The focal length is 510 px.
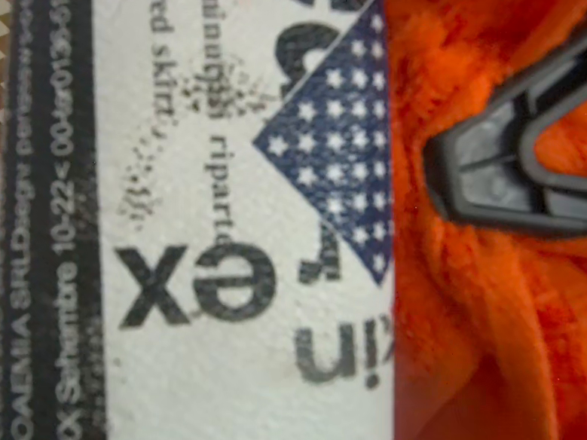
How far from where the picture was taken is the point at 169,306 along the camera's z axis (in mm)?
62

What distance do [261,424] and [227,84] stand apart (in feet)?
0.13

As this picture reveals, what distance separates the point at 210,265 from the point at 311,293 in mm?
14

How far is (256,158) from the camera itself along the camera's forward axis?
6.6 centimetres

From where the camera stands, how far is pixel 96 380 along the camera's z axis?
0.192 ft

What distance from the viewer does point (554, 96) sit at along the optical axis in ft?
0.31

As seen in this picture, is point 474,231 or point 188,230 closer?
point 188,230

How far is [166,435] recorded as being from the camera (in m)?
0.06

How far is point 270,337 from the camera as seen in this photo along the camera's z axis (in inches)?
2.60

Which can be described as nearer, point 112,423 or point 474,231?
point 112,423

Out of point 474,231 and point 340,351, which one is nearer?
point 340,351

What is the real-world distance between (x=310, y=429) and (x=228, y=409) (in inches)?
0.45

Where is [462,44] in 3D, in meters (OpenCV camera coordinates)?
(0.027, -0.028, 0.089)

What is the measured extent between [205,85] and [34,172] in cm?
2.4

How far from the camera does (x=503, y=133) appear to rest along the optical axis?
0.09 metres

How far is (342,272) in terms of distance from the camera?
0.07 meters

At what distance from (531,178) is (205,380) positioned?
6.6 centimetres

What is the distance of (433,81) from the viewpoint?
89 mm

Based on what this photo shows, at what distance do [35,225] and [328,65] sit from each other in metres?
0.04

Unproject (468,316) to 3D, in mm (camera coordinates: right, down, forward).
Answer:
(31, 16, 105)

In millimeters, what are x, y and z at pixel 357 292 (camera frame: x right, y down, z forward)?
(8, 9, 72)
